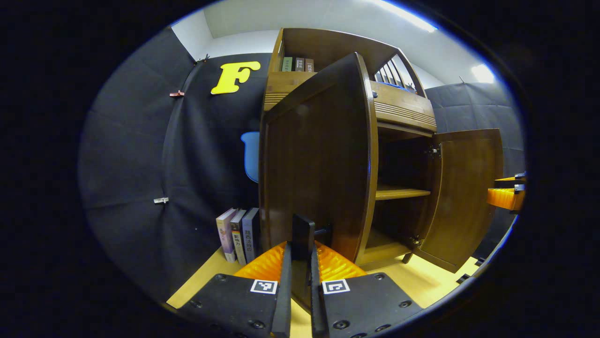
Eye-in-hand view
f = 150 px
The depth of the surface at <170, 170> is 634 millimetres.
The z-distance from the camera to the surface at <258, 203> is 803 millimetres.
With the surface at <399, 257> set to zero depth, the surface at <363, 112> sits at -363 millimetres.
